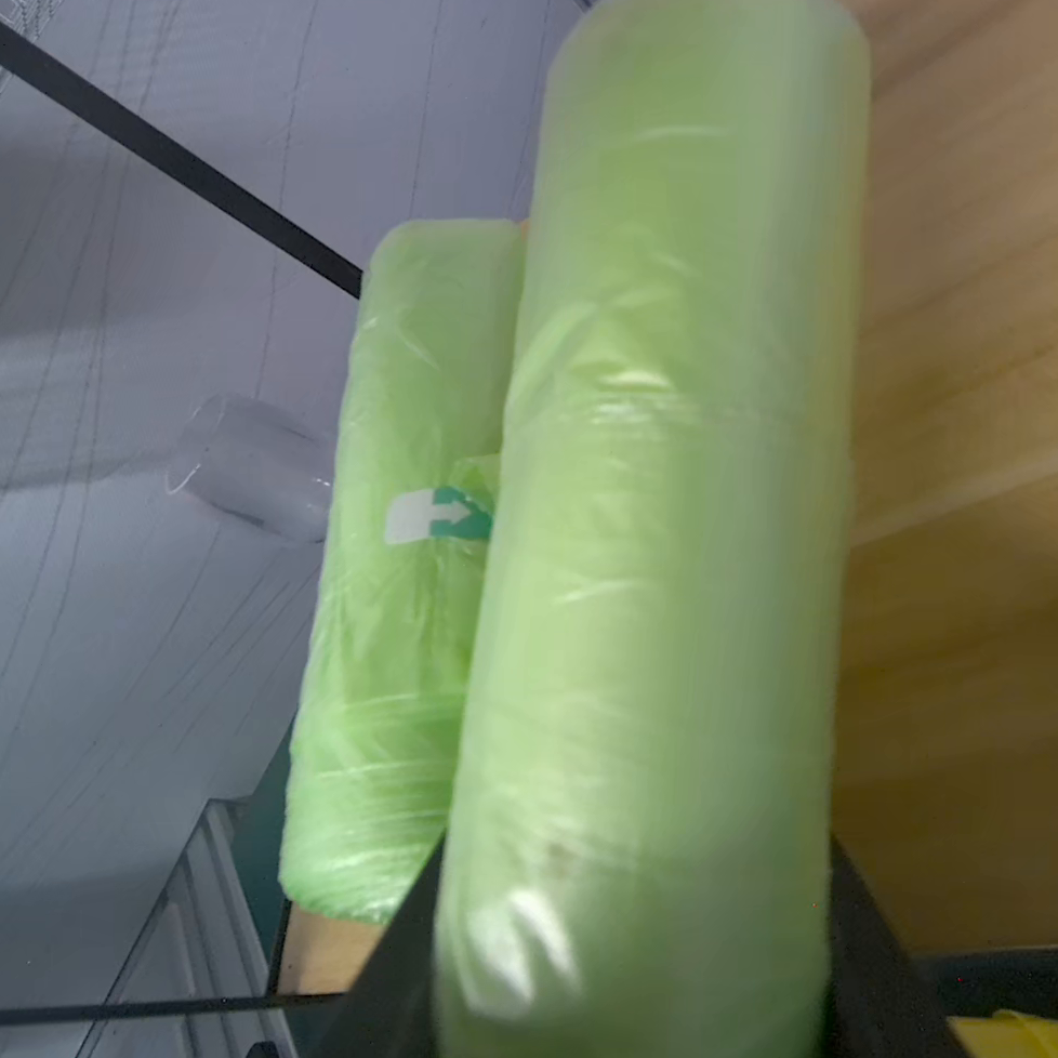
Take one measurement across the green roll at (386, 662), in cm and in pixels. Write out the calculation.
Real size ≈ 14.0 cm
Opposite edges: (348, 919), (453, 220)
Apparent size = √((453 - 348)² + (919 - 220)²) = 707 px
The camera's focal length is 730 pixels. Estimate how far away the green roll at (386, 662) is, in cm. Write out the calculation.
Depth = focal length × real size / apparent size = 730 × 14.0 / 707 = 14.5 cm
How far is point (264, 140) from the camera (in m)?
0.54
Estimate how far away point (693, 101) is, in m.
0.09
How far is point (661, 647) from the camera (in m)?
0.07
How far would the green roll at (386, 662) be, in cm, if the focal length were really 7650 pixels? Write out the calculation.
Depth = focal length × real size / apparent size = 7650 × 14.0 / 707 = 151.5 cm
